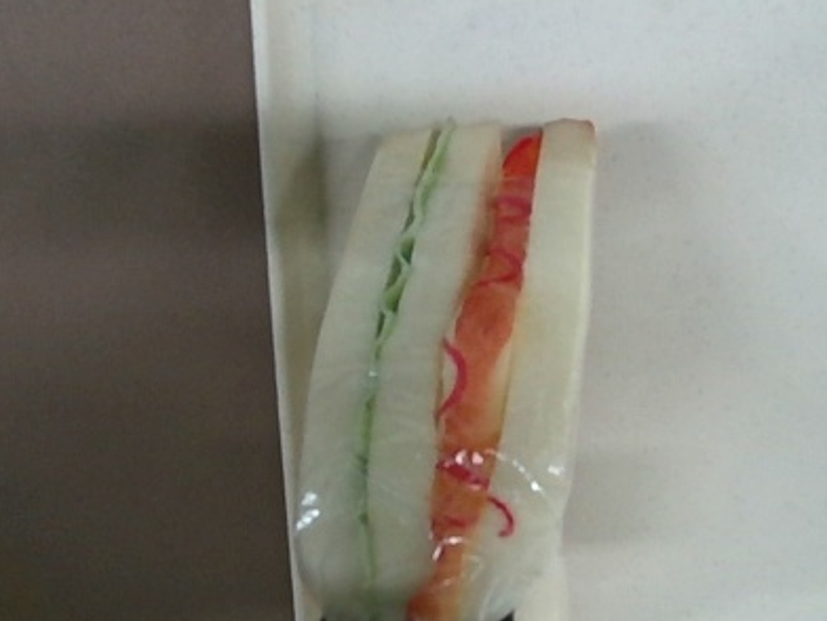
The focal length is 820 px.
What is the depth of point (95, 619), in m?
0.24
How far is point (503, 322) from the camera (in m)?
0.15
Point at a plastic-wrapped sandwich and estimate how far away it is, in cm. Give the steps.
Pixel: (452, 339)
Edge pixels: (307, 426), (571, 456)
Size in the image = sqrt((571 - 307)^2 + (456 - 426)^2) = 266 px
Real size: about 4.4 cm
Distance from the camera = focal length * real size / size in the image = 820 * 4.4 / 266 = 13.6 cm
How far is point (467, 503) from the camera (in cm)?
12.8
